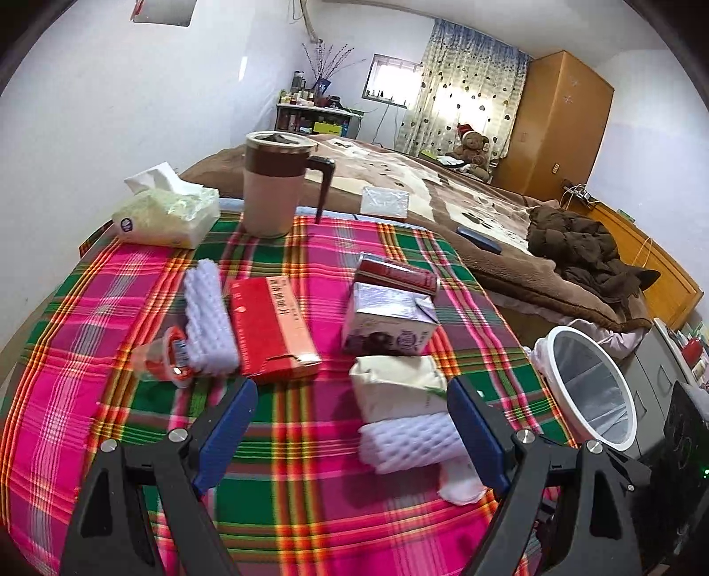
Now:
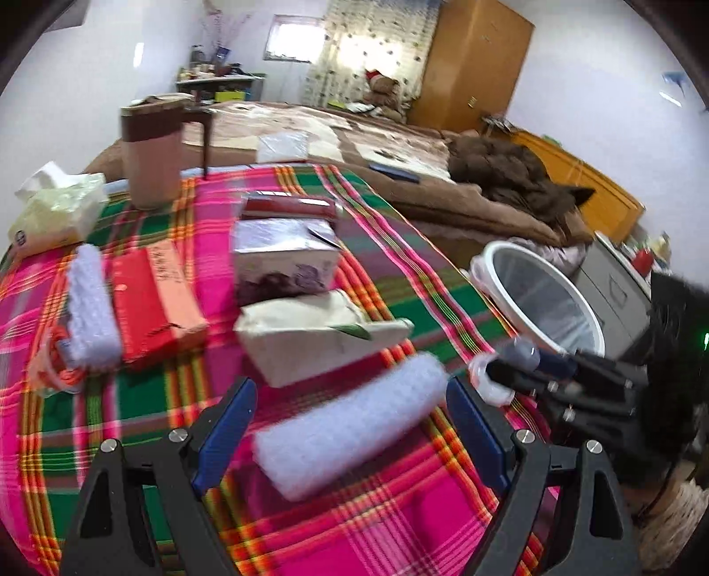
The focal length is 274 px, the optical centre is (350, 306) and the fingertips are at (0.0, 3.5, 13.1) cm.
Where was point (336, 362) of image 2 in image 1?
[421, 414]
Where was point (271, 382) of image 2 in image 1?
[367, 418]
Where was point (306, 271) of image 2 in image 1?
[407, 336]
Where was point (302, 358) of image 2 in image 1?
[396, 406]
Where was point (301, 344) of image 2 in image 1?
[398, 395]
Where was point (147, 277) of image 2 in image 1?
[268, 307]
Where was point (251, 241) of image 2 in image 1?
[370, 303]
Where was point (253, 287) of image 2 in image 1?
[362, 340]
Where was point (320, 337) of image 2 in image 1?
[413, 393]
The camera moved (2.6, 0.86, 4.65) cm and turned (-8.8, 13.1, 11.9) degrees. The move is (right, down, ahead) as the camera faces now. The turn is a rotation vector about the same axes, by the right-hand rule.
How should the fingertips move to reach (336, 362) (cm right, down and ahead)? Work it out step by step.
Same point in image 1: (421, 414)
Lens distortion: too large to triangulate
Estimated depth ≈ 14.3 cm
Right of the camera = (x - centre x) · depth / focal length = (336 - 350) · 14.3 / 274 = -0.7 cm
Down from the camera = (y - centre y) · depth / focal length = (362 - 306) · 14.3 / 274 = 2.9 cm
From the fingertips = (right, down, depth) - fingertips = (-0.7, 2.9, 14.3) - (0.0, 3.5, 13.1) = (-0.7, -0.6, 1.2) cm
If I closed now, would that point be between the fingertips? maybe
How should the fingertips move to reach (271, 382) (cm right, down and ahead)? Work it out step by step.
Same point in image 1: (367, 418)
Lens distortion: too large to triangulate
Estimated depth ≈ 13.8 cm
Right of the camera ≈ -4.2 cm
Down from the camera ≈ 4.1 cm
From the fingertips = (right, down, depth) - fingertips = (-4.2, 4.1, 13.8) - (0.0, 3.5, 13.1) = (-4.2, 0.6, 0.7) cm
If I closed now, would that point be between the fingertips? maybe
